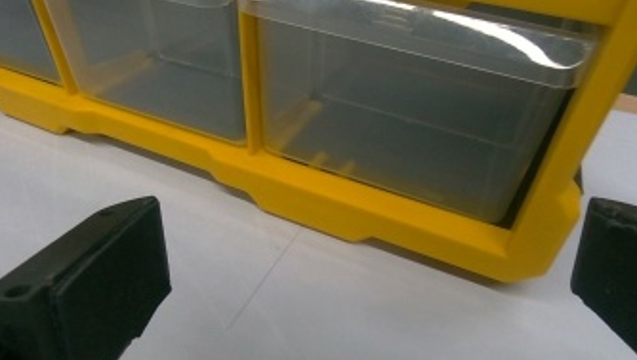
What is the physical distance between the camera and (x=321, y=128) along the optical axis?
0.577 ft

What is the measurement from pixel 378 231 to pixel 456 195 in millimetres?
36

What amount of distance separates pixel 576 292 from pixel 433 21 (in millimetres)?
84

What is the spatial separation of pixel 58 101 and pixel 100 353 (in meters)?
0.214

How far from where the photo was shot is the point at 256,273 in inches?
6.97

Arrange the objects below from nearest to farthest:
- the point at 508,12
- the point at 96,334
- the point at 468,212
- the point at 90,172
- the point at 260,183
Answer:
the point at 96,334, the point at 508,12, the point at 468,212, the point at 260,183, the point at 90,172

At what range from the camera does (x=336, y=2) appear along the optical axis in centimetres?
13.3

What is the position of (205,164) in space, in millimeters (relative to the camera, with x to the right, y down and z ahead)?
(-57, -7, 211)

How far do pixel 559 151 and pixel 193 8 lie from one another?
0.144 meters

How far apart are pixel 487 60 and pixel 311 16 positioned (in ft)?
0.185

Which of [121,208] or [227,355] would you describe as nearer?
[121,208]

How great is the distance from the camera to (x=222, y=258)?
183 mm

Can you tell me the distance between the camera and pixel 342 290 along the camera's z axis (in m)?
0.171

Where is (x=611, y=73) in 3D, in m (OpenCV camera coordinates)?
(0.079, -0.029, 0.109)

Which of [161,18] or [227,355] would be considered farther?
[161,18]

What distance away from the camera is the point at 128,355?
0.146 m

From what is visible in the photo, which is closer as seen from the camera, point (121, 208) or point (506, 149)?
point (121, 208)

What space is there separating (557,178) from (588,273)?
0.055m

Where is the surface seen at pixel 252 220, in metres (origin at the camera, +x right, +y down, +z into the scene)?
(-0.032, 0.020, 0.202)

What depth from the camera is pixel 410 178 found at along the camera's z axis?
16.9 centimetres

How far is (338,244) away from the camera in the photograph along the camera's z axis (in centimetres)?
19.0

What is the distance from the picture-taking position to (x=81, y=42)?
213mm

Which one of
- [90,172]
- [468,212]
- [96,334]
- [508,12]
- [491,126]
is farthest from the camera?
[90,172]
